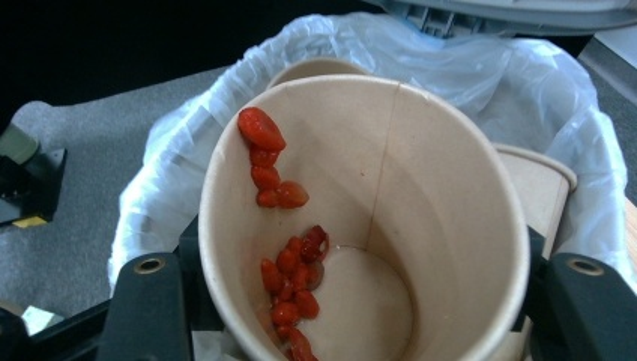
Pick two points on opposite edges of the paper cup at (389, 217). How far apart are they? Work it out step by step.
Physical size: about 7.1 cm
Opposite edges: (199, 217), (522, 217)
Size in pixels = 522 - 199 = 323 px
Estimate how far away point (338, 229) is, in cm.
16.4
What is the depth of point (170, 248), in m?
0.15
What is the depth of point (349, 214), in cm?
15.8
